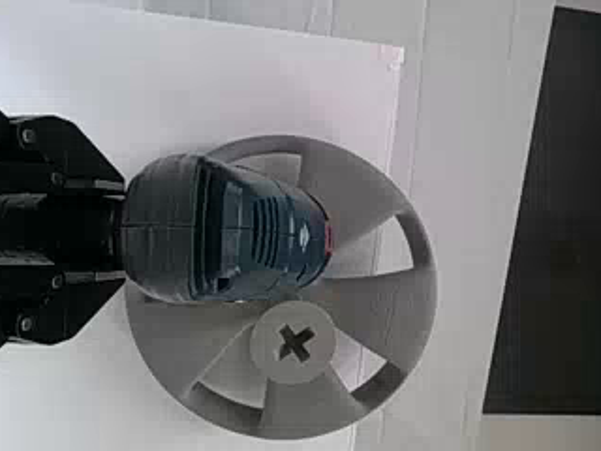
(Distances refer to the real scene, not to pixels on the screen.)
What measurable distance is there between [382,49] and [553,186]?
99.3 cm

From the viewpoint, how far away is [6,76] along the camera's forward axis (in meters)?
0.363

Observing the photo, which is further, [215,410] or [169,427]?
[169,427]

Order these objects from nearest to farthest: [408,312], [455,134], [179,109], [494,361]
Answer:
[408,312]
[179,109]
[455,134]
[494,361]

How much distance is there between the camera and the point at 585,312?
50.18 inches

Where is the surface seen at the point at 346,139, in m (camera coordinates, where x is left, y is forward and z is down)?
(-0.046, 0.414, -0.087)

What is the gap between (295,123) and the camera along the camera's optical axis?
40.5 cm

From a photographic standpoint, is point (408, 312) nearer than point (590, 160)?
Yes

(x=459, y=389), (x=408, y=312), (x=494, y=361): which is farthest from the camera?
(x=494, y=361)

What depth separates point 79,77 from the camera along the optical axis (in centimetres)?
37.2

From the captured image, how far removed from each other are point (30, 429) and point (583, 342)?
147.8 cm

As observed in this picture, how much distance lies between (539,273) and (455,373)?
39.4 cm

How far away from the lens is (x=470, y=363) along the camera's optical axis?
1157mm

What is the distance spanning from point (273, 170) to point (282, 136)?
0.150 ft

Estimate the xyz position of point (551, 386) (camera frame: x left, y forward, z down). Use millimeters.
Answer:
(-801, 1313, 514)

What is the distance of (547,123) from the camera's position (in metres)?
1.129

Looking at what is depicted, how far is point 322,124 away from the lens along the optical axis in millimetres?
409

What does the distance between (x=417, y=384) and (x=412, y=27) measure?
941 mm

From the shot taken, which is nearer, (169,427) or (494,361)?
(169,427)

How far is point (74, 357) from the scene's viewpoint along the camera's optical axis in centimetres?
40.3

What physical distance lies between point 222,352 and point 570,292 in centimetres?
125.3

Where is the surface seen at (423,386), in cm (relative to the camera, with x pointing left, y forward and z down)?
(-34.4, 114.3, 45.1)

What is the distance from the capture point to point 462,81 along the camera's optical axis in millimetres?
1041
